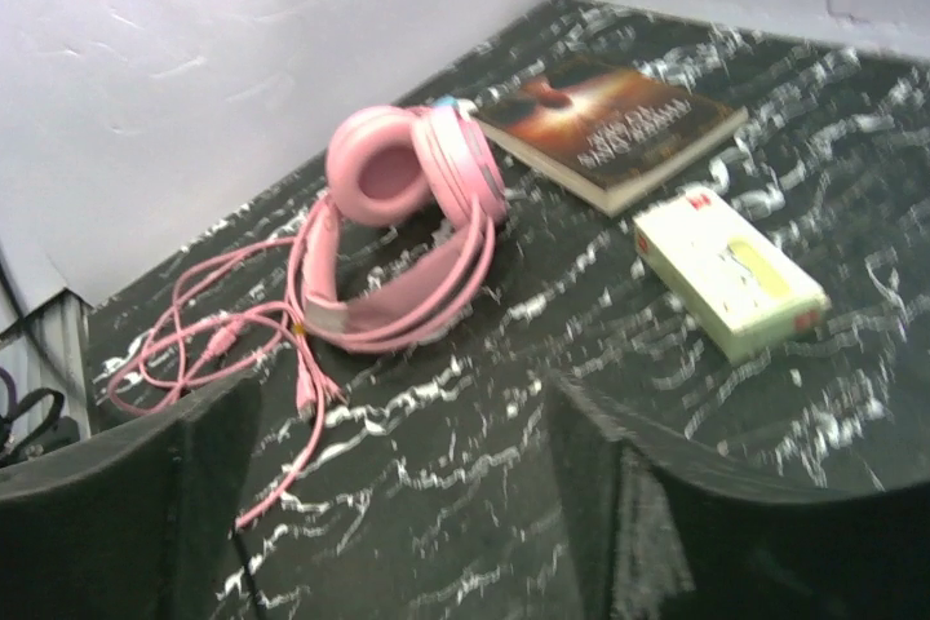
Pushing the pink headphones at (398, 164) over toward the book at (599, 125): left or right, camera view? Right.
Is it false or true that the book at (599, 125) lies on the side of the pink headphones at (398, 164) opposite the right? False.
